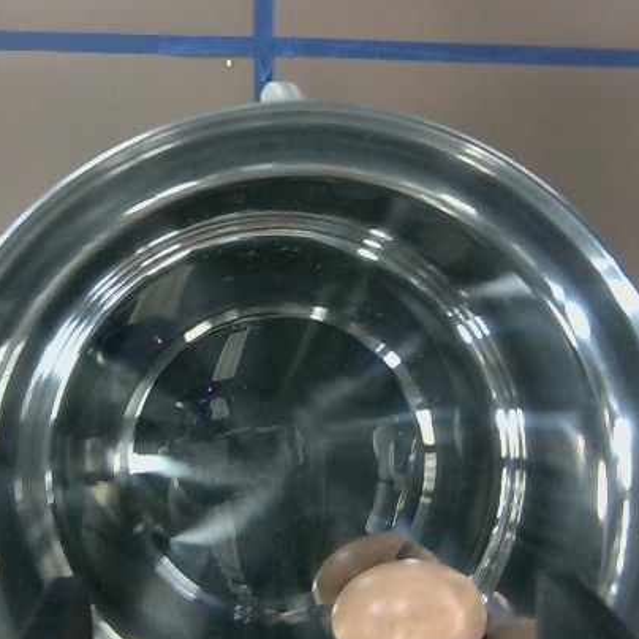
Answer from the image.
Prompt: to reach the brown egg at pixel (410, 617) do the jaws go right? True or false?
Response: true

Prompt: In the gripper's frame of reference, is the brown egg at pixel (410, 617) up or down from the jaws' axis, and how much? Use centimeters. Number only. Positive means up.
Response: -5.7

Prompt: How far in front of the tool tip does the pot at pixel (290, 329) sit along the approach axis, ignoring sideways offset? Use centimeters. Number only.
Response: 14.9

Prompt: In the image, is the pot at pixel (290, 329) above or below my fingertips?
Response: above

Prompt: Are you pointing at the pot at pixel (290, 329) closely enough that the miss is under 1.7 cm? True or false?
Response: false

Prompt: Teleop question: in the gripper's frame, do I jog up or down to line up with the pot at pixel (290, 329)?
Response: up

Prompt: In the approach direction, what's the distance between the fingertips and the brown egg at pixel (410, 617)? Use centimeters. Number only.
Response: 9.7

